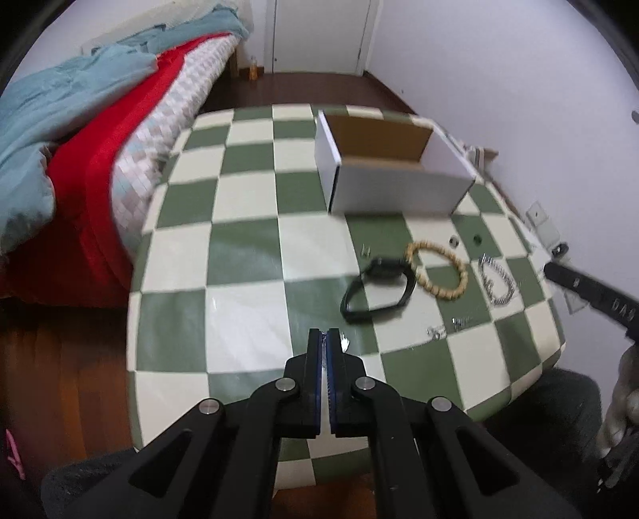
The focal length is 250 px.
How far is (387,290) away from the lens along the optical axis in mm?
230

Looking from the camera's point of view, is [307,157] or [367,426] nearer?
[367,426]

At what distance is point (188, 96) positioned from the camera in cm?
43.1

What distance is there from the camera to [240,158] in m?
0.302

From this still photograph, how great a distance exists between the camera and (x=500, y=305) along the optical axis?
0.237m

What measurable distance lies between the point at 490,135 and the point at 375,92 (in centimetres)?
120.5

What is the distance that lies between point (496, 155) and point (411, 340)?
38.13 inches

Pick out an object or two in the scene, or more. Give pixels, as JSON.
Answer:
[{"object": "bed", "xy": [80, 160]}]

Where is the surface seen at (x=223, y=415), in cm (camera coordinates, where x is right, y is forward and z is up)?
(-3.0, 6.1, -4.4)

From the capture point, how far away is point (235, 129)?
1.118 feet

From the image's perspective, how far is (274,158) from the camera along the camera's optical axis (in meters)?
0.308

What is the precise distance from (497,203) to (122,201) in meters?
0.608

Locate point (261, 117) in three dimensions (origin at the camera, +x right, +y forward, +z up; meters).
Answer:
(-0.107, 0.367, 0.275)

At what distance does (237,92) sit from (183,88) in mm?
1244

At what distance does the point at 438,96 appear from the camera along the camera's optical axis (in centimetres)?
102.1

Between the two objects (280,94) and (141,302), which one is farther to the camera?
(280,94)

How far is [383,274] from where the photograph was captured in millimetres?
227

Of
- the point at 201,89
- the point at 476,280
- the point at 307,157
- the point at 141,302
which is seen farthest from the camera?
the point at 201,89
